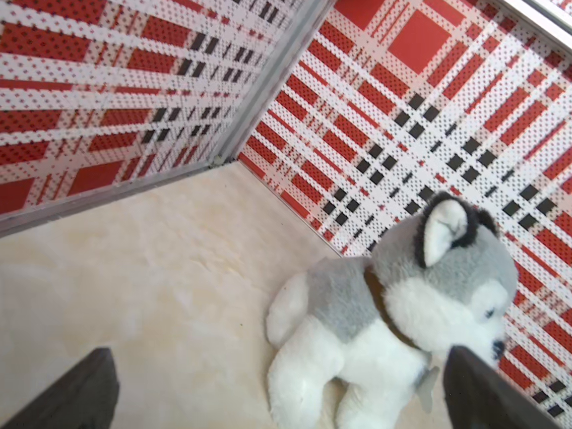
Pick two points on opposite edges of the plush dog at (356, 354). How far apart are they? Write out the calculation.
Real size ≈ 22.3 cm
Edge pixels: (270, 403), (514, 265)
Size in pixels = sqrt((514 - 270)^2 + (403 - 265)^2) = 280 px
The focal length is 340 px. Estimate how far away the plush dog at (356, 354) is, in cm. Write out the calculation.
Distance = focal length * real size / size in pixels = 340 * 22.3 / 280 = 27.1 cm
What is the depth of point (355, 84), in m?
0.59
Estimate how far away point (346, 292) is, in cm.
29.9
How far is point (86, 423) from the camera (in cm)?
8.3
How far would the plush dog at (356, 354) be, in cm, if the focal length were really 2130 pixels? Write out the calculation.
Distance = focal length * real size / size in pixels = 2130 * 22.3 / 280 = 169.6 cm
